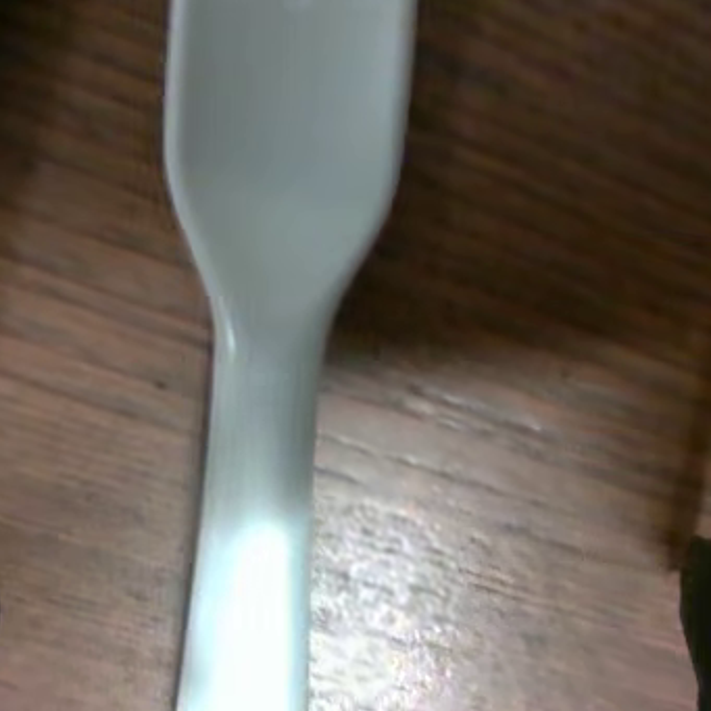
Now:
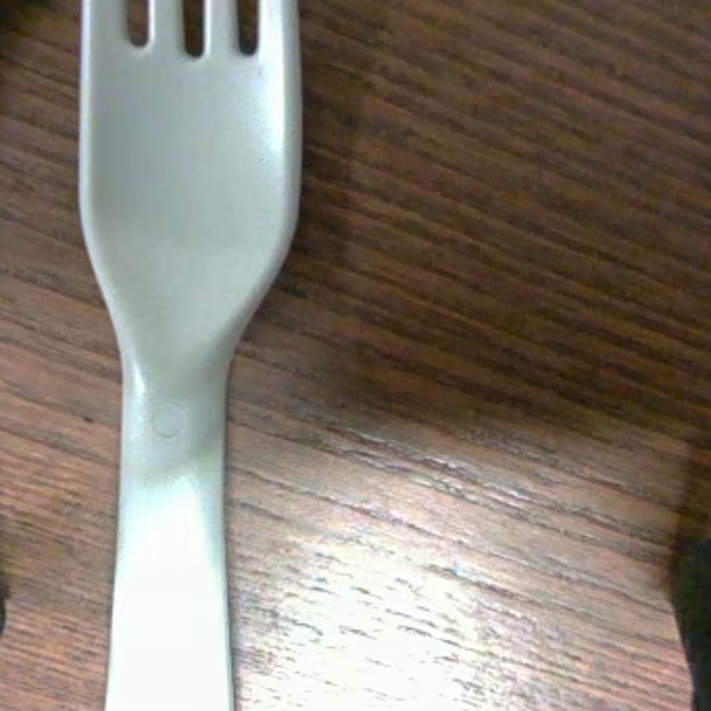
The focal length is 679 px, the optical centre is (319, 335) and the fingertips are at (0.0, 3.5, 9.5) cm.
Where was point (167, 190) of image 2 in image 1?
[266, 141]
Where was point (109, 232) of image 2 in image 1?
[200, 187]
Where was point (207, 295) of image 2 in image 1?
[307, 257]
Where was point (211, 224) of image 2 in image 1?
[313, 179]
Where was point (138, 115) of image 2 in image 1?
[236, 56]
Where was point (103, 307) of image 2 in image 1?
[185, 268]
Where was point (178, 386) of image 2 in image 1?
[274, 354]
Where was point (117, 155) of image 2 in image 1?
[211, 101]
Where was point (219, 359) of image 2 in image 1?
[319, 326]
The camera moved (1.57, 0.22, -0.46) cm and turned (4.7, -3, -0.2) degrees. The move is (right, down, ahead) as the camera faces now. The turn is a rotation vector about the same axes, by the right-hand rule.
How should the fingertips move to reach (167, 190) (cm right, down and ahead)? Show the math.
In image 1: (266, 141)
Lens distortion: small
Without the rotation = (266, 141) rotated by (-4.7, 3, 0.2) degrees = (303, 200)
Parallax in x = 303 - 167 = 136 px
Pixels from centre = 303 - 319 = -16 px
Depth = (focal length * move right - pixels from centre * move ahead) / parallax = (679 * 1.57 - (-16) * (-0.46)) / 136 = (1066.03 - 7.36) / 136 = 1058.67 / 136 = 7.8 cm
Right of the camera = (x - centre x) * depth / focal length = (167 - 319) * 7.8 / 679 = -1.7 cm
Down from the camera = (y - centre y) * depth / focal length = (190 - 335) * 7.8 / 679 = -1.7 cm
Offset = (right, down, depth) - fingertips = (-1.7, -1.7, 7.8) - (0.0, 3.5, 9.5) = (-1.7, -5.2, -1.7) cm
Would the fingertips close on that exact spot? no
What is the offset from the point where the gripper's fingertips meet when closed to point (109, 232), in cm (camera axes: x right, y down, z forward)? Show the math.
In image 1: (200, 187)
Lens distortion: small
Without the rotation = (200, 187) rotated by (-4.7, 3, 0.2) degrees = (238, 245)
Parallax in x = 238 - 109 = 129 px
Pixels from centre = 238 - 319 = -81 px
Depth = (focal length * move right - pixels from centre * move ahead) / parallax = (679 * 1.57 - (-81) * (-0.46)) / 129 = (1066.03 - 37.26) / 129 = 1028.77 / 129 = 8.0 cm
Right of the camera = (x - centre x) * depth / focal length = (109 - 319) * 8.0 / 679 = -2.5 cm
Down from the camera = (y - centre y) * depth / focal length = (232 - 335) * 8.0 / 679 = -1.2 cm
Offset = (right, down, depth) - fingertips = (-2.5, -1.2, 8.0) - (0.0, 3.5, 9.5) = (-2.5, -4.7, -1.5) cm
Would the fingertips close on that exact spot? no
